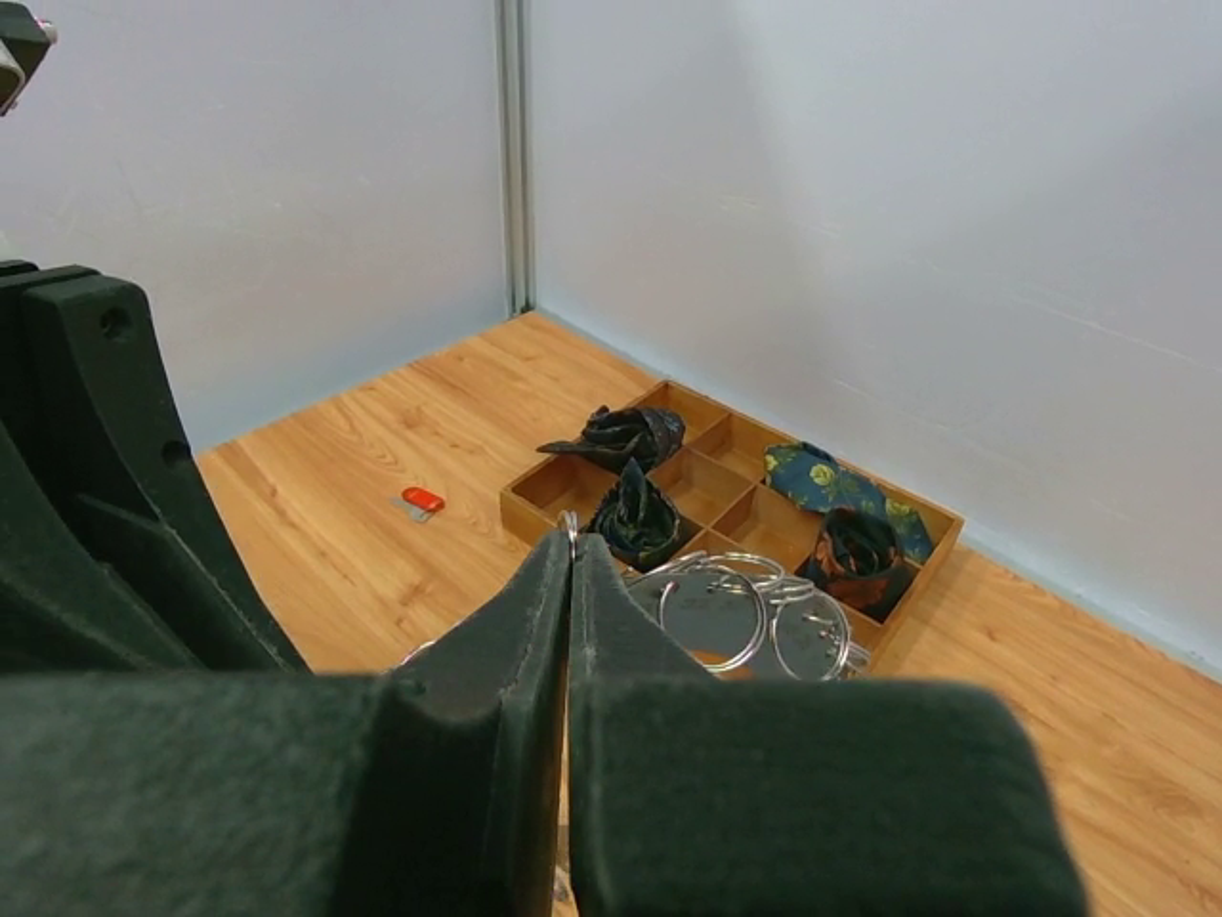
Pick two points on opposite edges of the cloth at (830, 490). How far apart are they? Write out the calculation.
Actual span ≈ 17.8 cm
Edges: (766, 450), (931, 553)
Apparent span = √((931 − 766)² + (553 − 450)²) = 195 px
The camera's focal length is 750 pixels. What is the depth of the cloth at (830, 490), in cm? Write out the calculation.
Depth = focal length × actual span / apparent span = 750 × 17.8 / 195 = 68.5 cm
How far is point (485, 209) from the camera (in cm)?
99.5
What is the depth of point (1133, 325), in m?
0.574
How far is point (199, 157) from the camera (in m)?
0.720
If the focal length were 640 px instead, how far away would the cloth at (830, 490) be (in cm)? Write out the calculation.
Depth = focal length × actual span / apparent span = 640 × 17.8 / 195 = 58.4 cm
